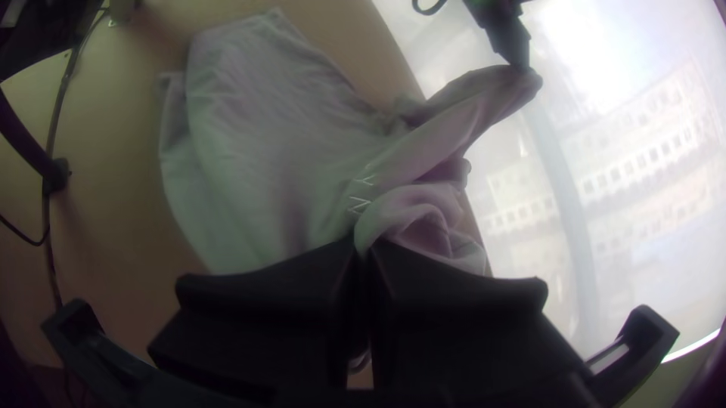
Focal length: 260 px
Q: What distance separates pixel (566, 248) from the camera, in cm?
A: 54 cm
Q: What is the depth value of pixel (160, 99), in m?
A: 0.28 m
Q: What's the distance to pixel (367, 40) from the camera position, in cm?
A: 59 cm
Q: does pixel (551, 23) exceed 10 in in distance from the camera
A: yes
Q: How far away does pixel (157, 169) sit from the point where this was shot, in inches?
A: 10 in
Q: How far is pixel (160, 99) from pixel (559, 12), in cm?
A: 93 cm
